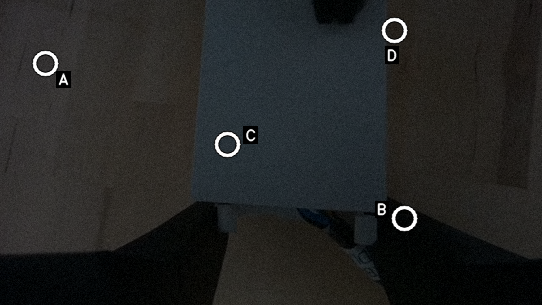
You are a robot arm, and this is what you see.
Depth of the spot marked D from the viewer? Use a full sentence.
Seen from the camera, the spot marked D lies at a depth of 112 mm.

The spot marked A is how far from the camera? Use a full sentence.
The depth of the spot marked A is 156 mm.

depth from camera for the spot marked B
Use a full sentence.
The camera is separated from the spot marked B by 79 mm.

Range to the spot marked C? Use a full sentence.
The spot marked C is at a depth of 79 mm.

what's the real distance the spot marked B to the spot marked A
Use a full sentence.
Going straight from the spot marked B to the spot marked A covers 199 mm.

